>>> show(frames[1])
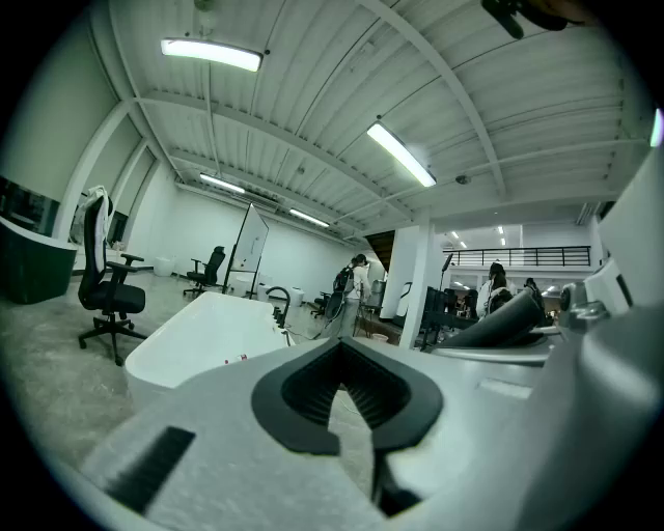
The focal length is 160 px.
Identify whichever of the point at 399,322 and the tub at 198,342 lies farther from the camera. point at 399,322
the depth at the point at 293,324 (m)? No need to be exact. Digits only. 3.0
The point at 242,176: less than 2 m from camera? No
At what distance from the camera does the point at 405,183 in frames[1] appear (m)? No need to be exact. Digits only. 2.5
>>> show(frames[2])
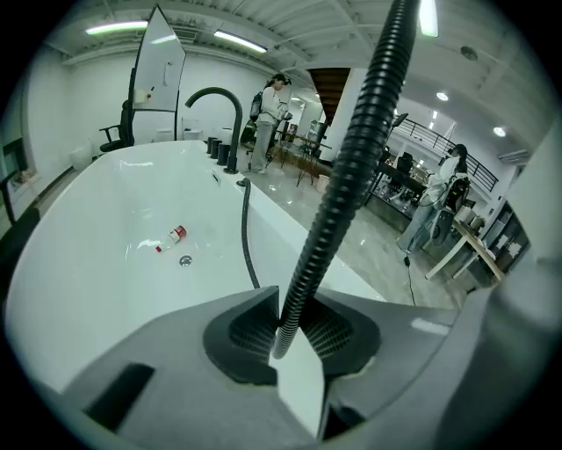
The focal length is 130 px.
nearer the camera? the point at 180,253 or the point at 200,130 point at 180,253
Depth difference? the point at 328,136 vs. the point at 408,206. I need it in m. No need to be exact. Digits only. 0.9
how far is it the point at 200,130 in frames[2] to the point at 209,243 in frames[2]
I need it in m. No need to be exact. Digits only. 3.8
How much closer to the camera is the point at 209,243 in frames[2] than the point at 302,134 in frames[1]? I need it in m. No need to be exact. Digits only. 1.3
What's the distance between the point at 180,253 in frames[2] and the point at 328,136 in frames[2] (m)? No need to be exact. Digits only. 3.3
